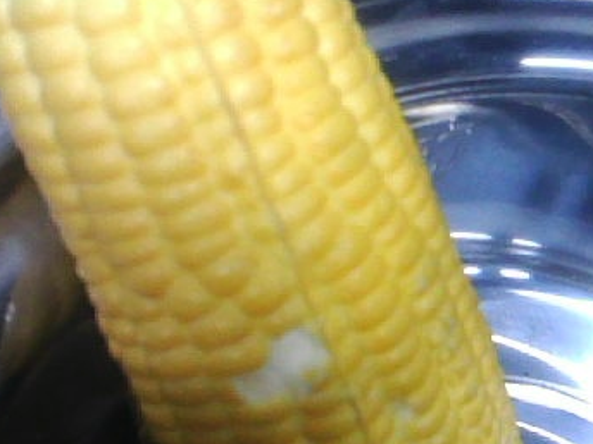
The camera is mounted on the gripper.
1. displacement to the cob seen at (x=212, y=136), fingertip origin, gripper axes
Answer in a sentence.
The TCP reaches the cob seen at (x=212, y=136) after a tool-frame translation of 2.0 centimetres left, 4.9 centimetres up and 1.7 centimetres back.
